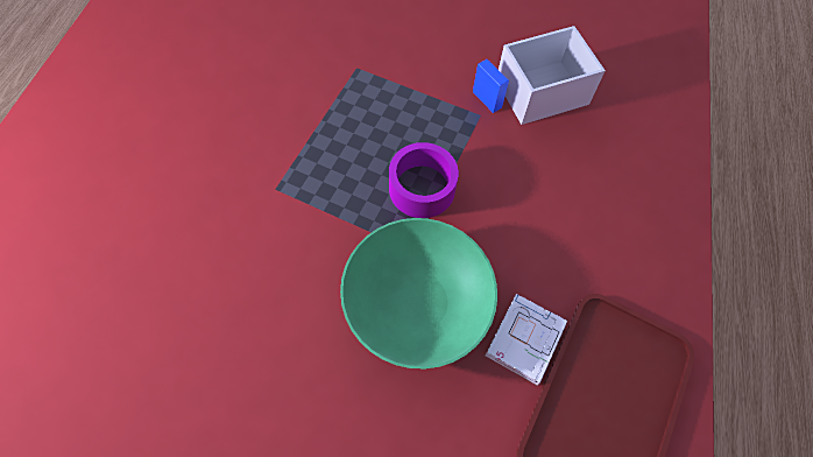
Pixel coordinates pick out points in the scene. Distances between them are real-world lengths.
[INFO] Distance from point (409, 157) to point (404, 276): 0.172 metres
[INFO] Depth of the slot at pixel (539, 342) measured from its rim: 0.005 metres
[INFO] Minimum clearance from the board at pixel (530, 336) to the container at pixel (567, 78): 0.281 metres
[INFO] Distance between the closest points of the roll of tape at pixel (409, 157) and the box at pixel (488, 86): 0.129 metres
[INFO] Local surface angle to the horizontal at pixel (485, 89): 90°
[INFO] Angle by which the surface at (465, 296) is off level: 34°
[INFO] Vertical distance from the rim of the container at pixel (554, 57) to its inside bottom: 0.077 metres
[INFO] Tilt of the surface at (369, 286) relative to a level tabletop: 36°
